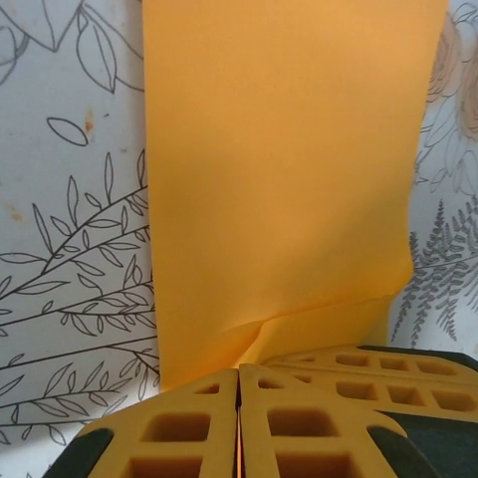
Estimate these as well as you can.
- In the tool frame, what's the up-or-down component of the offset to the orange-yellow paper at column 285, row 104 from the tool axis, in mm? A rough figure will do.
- up 61 millimetres
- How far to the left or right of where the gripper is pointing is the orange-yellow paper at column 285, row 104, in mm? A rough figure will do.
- right 11 millimetres
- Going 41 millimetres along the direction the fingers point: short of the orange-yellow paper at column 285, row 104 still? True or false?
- false
